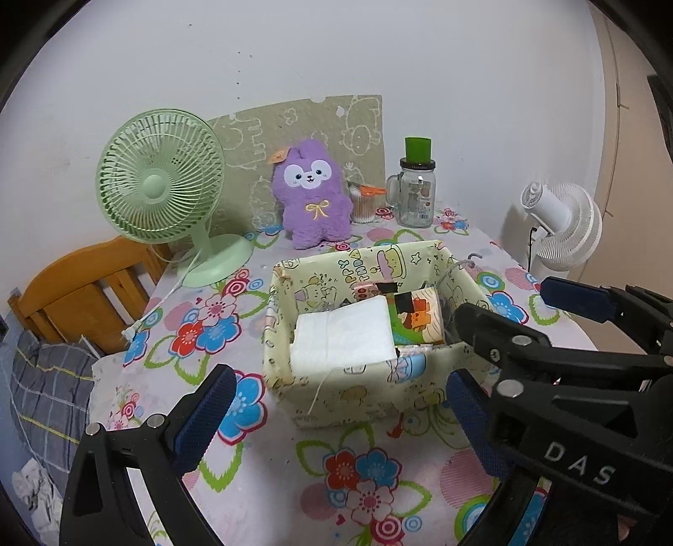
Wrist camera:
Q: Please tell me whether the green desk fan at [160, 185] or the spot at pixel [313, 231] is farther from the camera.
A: spot at pixel [313, 231]
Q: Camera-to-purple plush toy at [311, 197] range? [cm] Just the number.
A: 44.6
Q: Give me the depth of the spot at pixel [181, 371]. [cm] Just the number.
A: 28.6
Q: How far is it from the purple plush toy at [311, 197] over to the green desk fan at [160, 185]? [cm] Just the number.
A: 26.5
